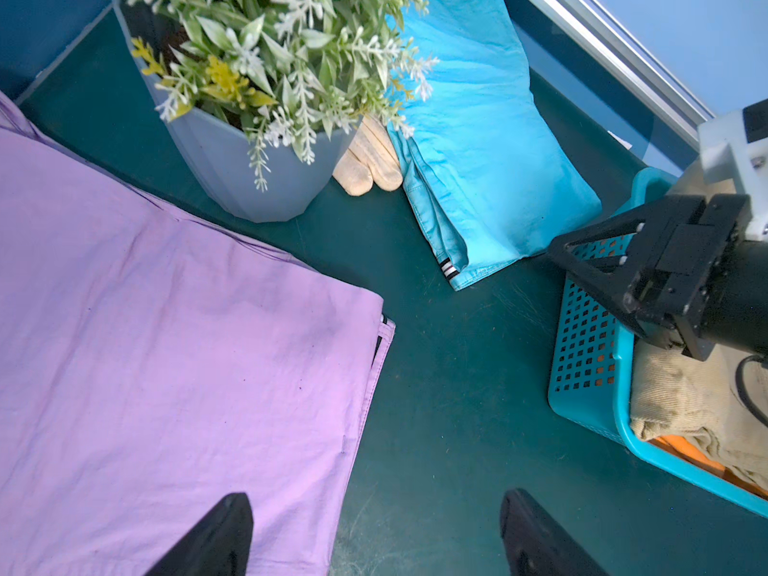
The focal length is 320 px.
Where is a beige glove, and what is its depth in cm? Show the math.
Position in the image: (370, 162)
Edges: (357, 195), (389, 139)
Apparent size = √((389 - 357)² + (195 - 139)²) = 64 px
Physical size ≈ 6.5 cm
Depth = focal length · physical size / apparent size = 320 · 6.5 / 64 = 32.5 cm
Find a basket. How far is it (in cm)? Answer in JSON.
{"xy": [594, 346], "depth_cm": 28.4}
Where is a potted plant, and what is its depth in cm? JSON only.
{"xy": [261, 73], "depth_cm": 12.2}
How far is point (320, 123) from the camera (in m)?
0.156
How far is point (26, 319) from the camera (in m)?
0.201
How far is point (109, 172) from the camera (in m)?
0.244
